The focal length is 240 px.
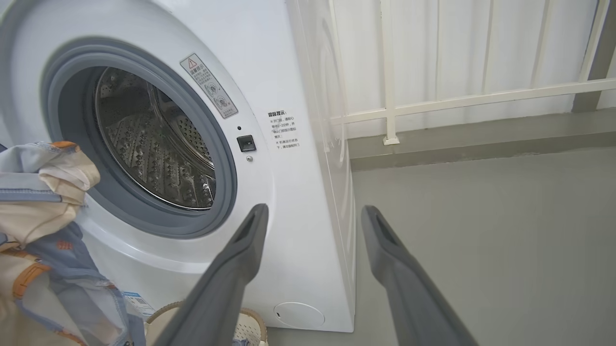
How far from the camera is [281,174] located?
0.312 metres

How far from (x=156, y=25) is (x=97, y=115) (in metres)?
0.281

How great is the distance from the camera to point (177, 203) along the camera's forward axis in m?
0.526

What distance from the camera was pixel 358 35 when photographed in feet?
3.068

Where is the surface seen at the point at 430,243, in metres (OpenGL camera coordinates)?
(0.349, -0.199, -0.667)

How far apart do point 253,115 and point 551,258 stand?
747mm

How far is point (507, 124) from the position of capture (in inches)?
40.90

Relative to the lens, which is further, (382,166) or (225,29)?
(382,166)

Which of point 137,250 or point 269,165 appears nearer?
point 269,165

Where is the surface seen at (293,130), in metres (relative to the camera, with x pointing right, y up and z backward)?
(-0.016, 0.050, -0.277)

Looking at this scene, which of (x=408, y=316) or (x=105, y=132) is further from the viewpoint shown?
(x=105, y=132)

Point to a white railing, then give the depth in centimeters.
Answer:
[432,100], 101.8 centimeters

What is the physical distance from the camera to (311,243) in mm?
366

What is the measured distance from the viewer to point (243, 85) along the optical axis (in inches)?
10.23

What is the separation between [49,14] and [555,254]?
1.037 m

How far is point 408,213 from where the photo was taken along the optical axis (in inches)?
31.24

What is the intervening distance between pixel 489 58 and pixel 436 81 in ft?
0.649

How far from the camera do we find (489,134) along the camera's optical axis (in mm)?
1001
